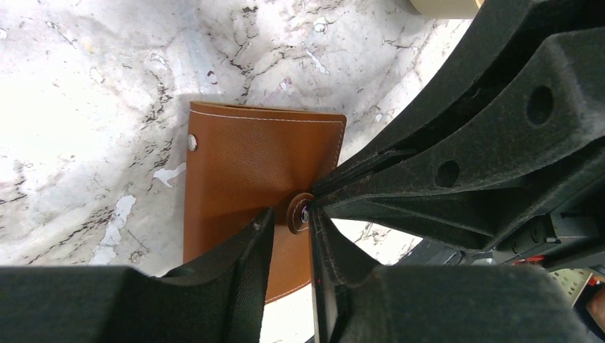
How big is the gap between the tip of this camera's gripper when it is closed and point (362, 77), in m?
0.09

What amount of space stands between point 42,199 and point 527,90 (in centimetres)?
14.6

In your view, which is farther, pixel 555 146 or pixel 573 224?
pixel 573 224

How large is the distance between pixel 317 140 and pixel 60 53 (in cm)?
9.9

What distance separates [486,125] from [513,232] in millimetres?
53

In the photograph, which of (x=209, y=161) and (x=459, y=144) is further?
(x=209, y=161)

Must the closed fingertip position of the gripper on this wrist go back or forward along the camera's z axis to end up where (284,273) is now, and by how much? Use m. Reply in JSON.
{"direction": "forward", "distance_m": 0.020}

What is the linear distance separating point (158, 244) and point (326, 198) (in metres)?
0.08

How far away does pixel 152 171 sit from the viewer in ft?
0.41

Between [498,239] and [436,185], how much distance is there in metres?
0.04

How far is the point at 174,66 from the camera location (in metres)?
0.12

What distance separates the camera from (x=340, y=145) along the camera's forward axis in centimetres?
16.0

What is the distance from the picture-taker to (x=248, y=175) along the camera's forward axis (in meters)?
0.13

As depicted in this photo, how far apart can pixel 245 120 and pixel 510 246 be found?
0.363 ft

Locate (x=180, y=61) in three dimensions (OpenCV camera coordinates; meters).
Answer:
(-0.048, -0.043, 0.118)

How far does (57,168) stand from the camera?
105 mm

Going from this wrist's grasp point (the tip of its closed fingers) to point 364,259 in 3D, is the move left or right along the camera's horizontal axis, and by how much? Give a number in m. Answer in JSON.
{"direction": "right", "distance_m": 0.024}

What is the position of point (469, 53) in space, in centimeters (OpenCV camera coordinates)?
(4.6, -3.4, 8.6)

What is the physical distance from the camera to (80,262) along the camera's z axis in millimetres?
120

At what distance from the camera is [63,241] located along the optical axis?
0.11 metres

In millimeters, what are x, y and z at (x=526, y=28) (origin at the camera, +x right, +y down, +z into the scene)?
(50, -33, 70)

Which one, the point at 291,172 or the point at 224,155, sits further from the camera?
the point at 291,172

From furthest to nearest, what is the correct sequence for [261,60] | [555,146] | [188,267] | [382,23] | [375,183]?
1. [382,23]
2. [261,60]
3. [375,183]
4. [188,267]
5. [555,146]

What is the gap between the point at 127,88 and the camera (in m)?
0.11

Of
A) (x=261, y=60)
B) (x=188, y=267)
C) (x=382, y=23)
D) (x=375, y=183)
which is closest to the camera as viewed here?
(x=188, y=267)

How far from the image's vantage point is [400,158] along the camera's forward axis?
0.12 metres

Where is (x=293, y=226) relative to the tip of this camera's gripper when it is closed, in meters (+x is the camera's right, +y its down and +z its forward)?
(0.001, 0.006, 0.003)
